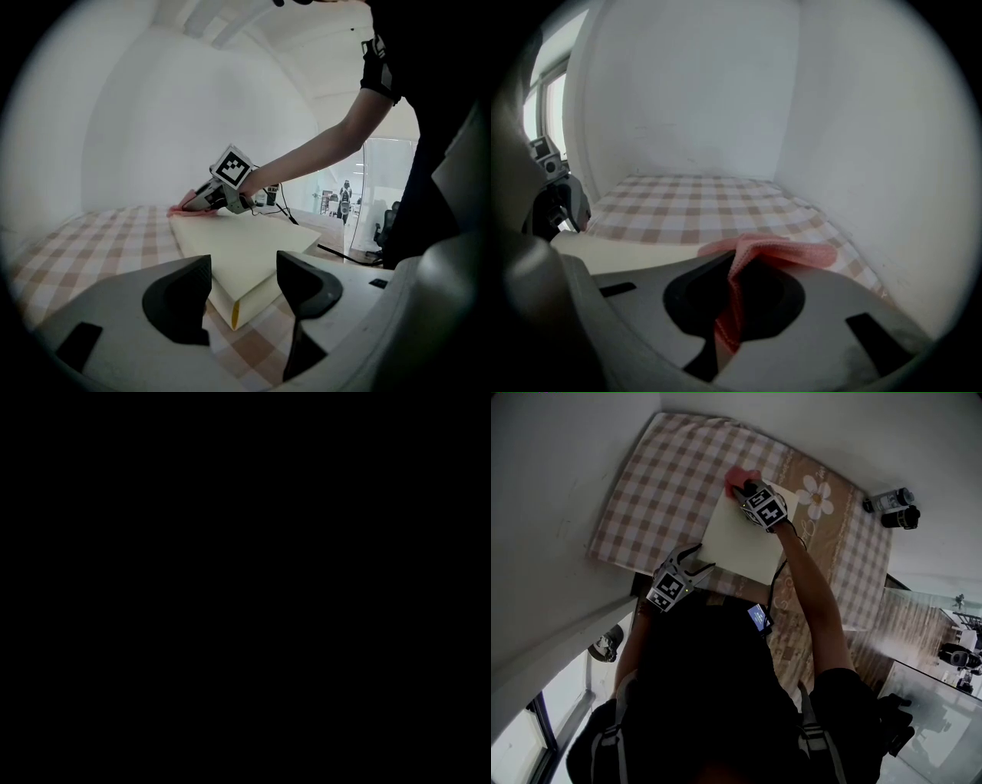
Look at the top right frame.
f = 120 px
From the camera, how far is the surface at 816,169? about 0.340 metres
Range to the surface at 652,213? about 0.228 metres
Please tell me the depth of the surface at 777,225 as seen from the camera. about 0.261 metres
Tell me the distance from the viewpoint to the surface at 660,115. about 0.348 metres
